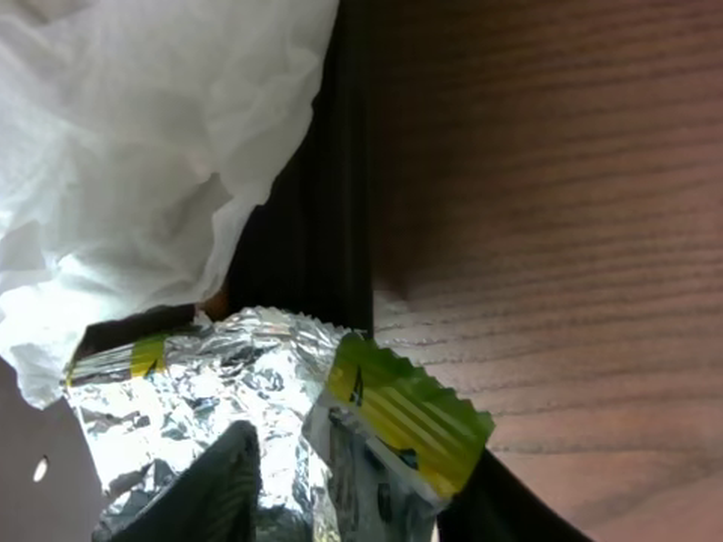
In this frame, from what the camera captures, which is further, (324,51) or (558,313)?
(558,313)

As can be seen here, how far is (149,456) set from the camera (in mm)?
108

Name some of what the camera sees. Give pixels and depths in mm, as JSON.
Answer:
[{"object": "crumpled white tissue", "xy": [85, 166], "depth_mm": 83}, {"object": "yellow-green foil-edged wrapper", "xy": [241, 375], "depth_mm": 107}]

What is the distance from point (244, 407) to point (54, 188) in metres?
0.059

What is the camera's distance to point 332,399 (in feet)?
0.239

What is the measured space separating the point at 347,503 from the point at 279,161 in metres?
0.057

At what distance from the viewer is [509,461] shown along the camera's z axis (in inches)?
5.36

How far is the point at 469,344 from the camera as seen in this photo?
0.126m

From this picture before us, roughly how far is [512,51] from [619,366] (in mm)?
85

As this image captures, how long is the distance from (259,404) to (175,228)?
0.044m

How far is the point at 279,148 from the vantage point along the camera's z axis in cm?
8.6

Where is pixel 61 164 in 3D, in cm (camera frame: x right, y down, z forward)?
(-5.2, -1.9, 8.3)

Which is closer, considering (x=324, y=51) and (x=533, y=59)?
(x=324, y=51)

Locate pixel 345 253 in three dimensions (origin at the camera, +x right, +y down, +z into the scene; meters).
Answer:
(-0.004, -0.004, 0.110)

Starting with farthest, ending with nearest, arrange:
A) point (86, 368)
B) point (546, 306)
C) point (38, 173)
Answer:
1. point (546, 306)
2. point (86, 368)
3. point (38, 173)

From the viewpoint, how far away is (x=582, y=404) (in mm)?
133

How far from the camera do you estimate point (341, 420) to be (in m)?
0.071

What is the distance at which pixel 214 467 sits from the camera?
71mm
